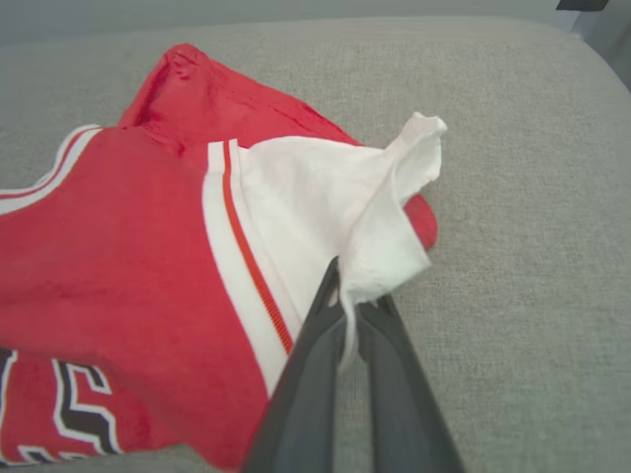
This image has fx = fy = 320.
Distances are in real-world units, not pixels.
straight-line distance point x=224, y=139 to point x=616, y=326: 9 inches
point x=616, y=326 depth: 5 inches
lens-to-point x=529, y=119 distance: 8 inches
closer to viewer point x=513, y=277 vs point x=515, y=122: point x=513, y=277
depth to point x=493, y=440: 5 inches
point x=513, y=277 to point x=493, y=440 straight line: 3 inches
depth of point x=224, y=139: 8 inches
